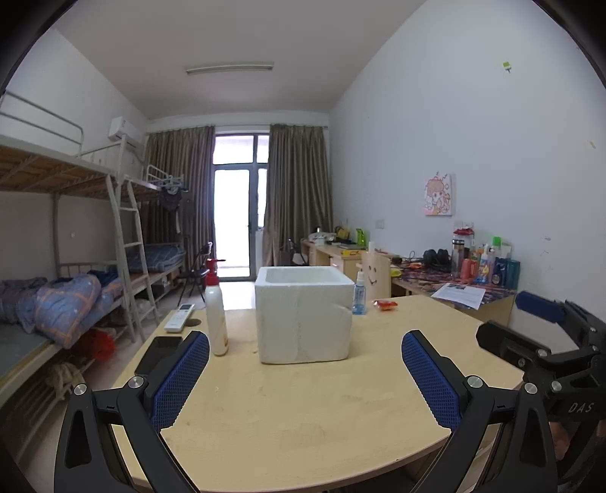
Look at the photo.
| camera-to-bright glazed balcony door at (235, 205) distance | 3.81 m. |
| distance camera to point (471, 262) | 1.07 m. |
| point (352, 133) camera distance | 2.85 m. |
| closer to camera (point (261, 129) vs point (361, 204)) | Point (361, 204). |
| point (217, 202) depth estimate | 3.72 m. |
